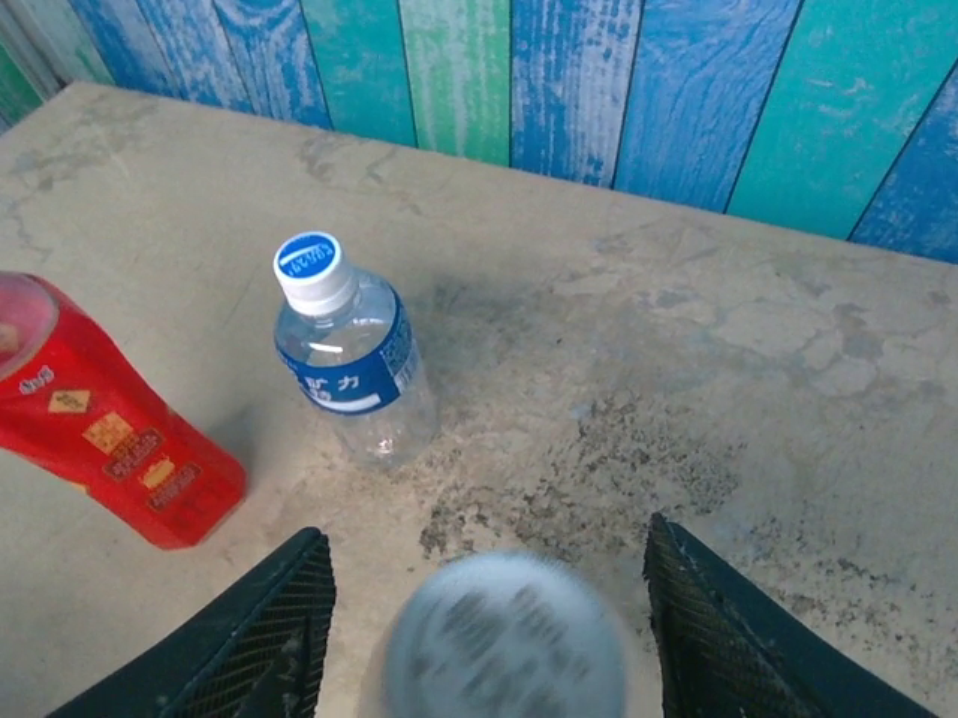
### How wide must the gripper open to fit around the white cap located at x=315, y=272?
approximately 2.9 centimetres

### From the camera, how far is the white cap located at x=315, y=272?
approximately 24.0 centimetres

